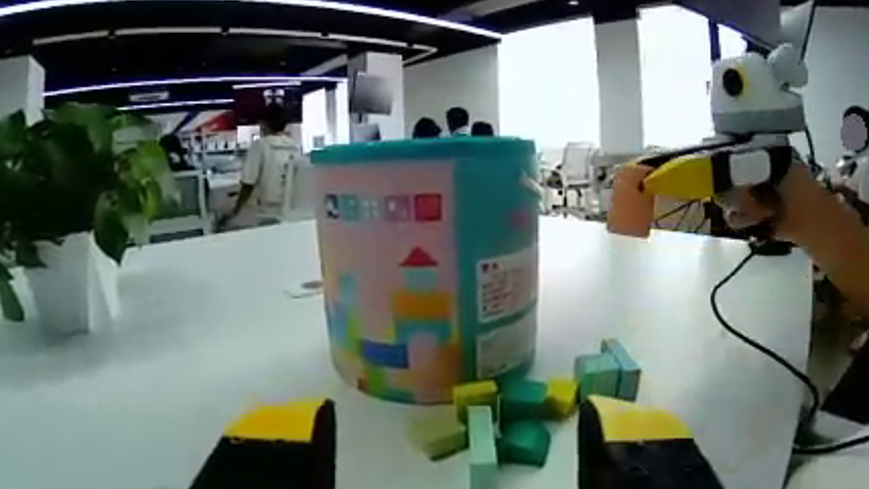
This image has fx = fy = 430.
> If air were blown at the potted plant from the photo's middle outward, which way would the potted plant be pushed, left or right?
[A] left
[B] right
A
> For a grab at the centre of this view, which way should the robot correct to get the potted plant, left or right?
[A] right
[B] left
B
